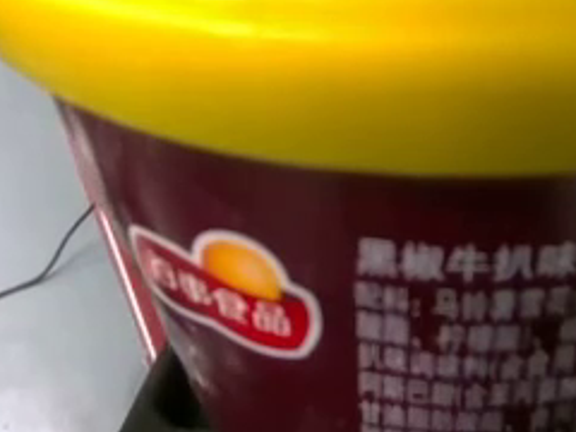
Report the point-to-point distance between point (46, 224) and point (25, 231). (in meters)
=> 0.04 meters
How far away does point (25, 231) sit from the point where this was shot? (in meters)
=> 1.38 meters
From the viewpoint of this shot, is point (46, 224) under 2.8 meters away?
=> yep
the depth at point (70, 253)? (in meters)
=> 1.38 meters
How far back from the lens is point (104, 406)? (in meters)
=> 1.26 meters
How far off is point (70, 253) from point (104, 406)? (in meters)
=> 0.28 meters
